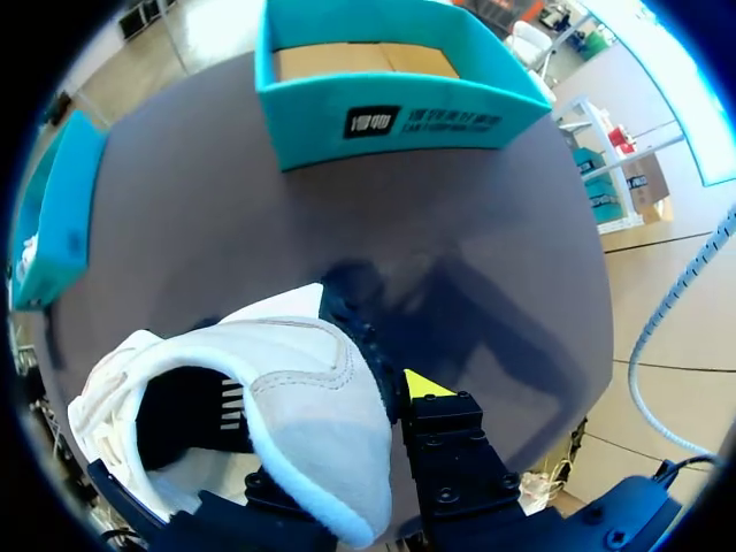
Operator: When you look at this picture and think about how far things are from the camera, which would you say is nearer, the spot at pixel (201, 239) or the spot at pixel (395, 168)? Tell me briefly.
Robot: The spot at pixel (201, 239) is closest.
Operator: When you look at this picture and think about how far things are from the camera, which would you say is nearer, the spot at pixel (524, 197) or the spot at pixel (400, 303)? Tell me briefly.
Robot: The spot at pixel (400, 303) is closest.
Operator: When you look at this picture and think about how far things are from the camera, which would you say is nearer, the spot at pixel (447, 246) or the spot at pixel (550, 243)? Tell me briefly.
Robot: The spot at pixel (447, 246) is closest.
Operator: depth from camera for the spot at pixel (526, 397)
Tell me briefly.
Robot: Looks like 0.333 metres.
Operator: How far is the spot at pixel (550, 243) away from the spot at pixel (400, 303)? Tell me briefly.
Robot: Approximately 0.311 metres.
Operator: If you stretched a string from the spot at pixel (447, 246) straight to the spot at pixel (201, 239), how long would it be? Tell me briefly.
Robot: It's about 0.315 metres.
